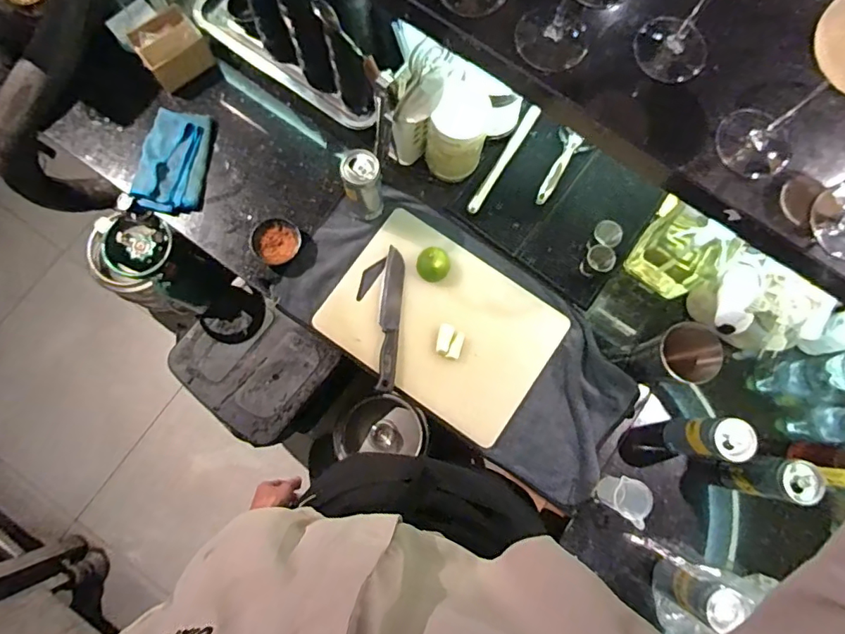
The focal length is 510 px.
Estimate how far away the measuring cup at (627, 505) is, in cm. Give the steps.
Edge pixels: (600, 479), (650, 513)
Physical size ≈ 8.7 cm
Size in the image = √((650 − 600)² + (513 − 479)²) = 60 px
Distance = focal length × physical size ÷ size in the image = 510 × 8.7 ÷ 60 = 74.0 cm
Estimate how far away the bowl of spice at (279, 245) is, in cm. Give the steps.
Edge pixels: (250, 242), (302, 242)
Physical size ≈ 8.6 cm
Size in the image = 302 − 250 = 52 px
Distance = focal length × physical size ÷ size in the image = 510 × 8.6 ÷ 52 = 84.3 cm
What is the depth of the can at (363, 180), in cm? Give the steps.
Edge pixels: (358, 148), (363, 219)
Physical size ≈ 10.9 cm
Size in the image = √((363 − 358)² + (219 − 148)²) = 71 px
Distance = focal length × physical size ÷ size in the image = 510 × 10.9 ÷ 71 = 78.3 cm
